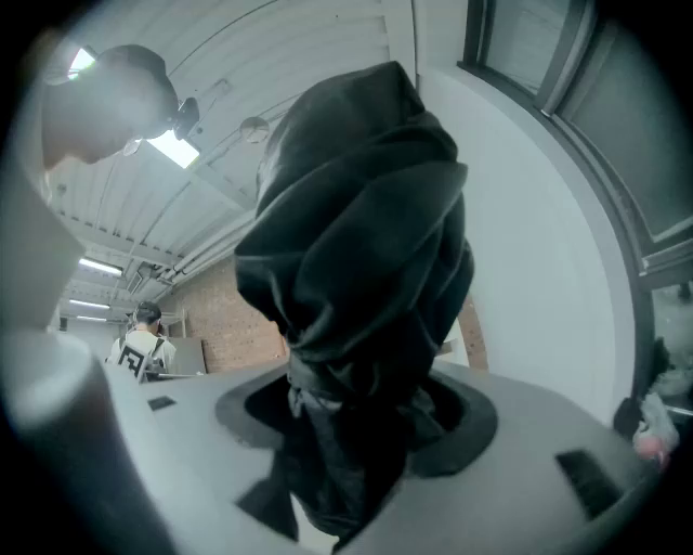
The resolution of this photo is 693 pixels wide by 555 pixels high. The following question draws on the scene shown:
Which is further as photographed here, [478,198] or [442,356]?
[442,356]

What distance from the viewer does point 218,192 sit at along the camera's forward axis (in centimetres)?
130.7

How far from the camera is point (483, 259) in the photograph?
931mm

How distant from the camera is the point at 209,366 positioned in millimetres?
1760

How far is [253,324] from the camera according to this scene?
1.702 m

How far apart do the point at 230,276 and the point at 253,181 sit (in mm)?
1285

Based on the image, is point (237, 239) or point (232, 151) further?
point (237, 239)

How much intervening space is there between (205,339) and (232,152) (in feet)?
8.098

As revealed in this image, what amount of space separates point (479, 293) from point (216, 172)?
268.8 centimetres

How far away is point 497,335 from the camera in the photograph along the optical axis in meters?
0.906

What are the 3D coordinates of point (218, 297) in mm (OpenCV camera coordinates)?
(-1860, 299, 1941)

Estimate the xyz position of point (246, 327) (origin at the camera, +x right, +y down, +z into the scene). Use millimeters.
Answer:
(-1235, 616, 1719)

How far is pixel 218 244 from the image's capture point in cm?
178.0

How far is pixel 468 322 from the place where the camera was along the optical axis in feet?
4.020

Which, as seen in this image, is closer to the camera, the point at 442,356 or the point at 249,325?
the point at 442,356

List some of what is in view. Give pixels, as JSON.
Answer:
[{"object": "folded black fabric umbrella", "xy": [357, 260]}]

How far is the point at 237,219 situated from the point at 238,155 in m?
0.659

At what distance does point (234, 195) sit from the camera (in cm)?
147.9
